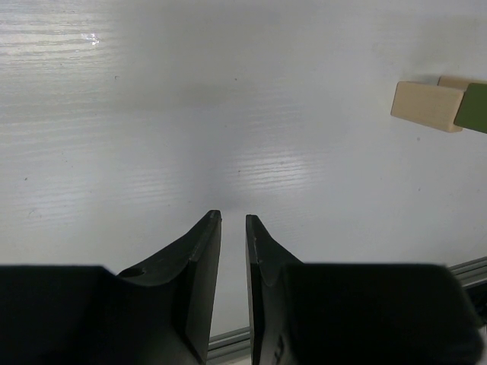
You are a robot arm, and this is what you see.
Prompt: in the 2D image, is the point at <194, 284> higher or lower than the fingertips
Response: Lower

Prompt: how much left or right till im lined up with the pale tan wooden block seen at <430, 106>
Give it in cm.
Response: 15.0 centimetres right

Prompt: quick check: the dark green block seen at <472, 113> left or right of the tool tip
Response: Right

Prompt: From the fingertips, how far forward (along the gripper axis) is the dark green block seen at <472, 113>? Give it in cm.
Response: 8.5 centimetres

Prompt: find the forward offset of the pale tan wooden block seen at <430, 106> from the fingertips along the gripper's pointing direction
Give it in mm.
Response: 113 millimetres

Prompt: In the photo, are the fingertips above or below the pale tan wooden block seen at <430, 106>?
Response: Below

